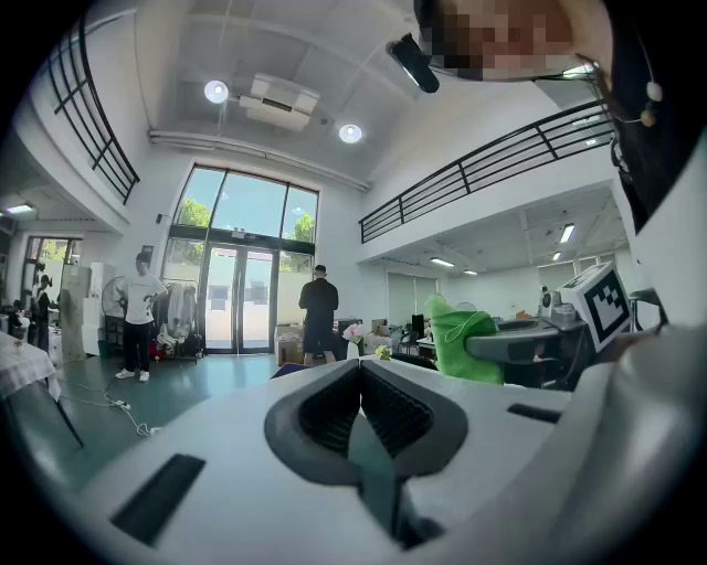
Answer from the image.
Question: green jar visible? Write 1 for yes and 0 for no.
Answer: 0

